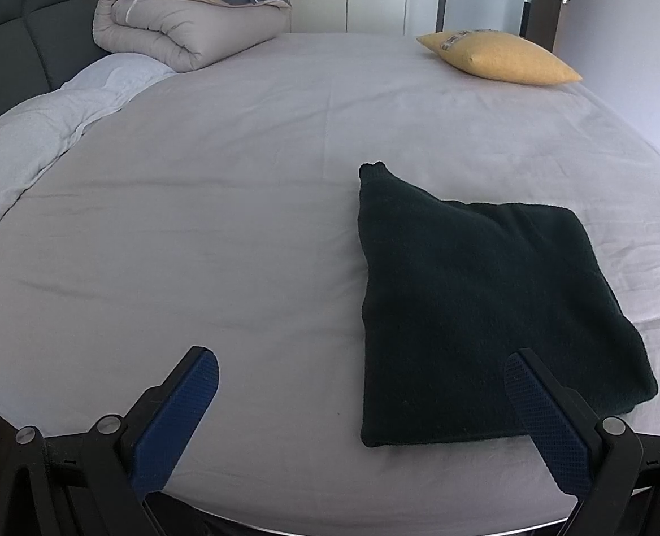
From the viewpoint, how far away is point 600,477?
44 millimetres

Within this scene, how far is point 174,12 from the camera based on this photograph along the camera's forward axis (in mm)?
995

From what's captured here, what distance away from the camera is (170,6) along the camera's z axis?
993 millimetres

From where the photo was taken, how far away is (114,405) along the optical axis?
0.896ft

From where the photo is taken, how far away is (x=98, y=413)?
0.265m

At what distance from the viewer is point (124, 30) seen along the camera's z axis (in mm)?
1101
